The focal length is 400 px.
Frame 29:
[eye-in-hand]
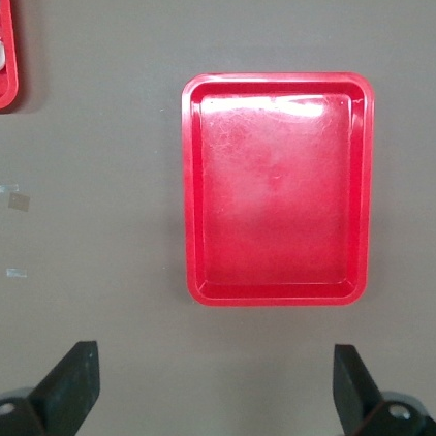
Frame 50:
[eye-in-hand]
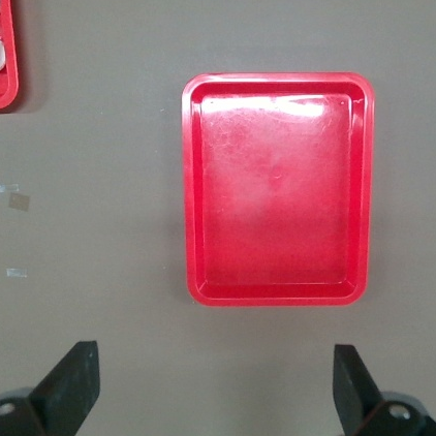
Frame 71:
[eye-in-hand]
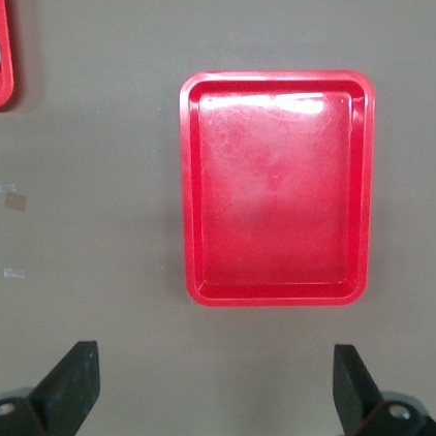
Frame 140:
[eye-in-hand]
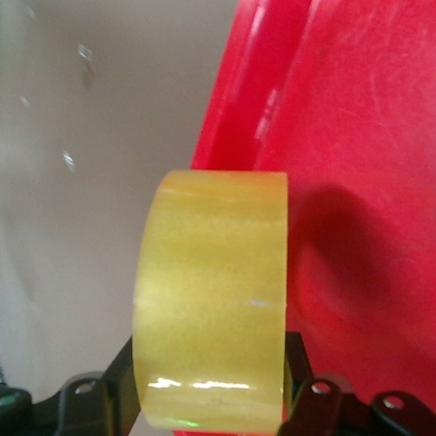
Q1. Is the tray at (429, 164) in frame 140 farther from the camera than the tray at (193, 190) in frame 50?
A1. No.

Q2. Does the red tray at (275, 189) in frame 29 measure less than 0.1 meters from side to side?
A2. No.

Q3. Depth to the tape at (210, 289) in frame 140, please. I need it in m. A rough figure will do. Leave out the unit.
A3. 0.12

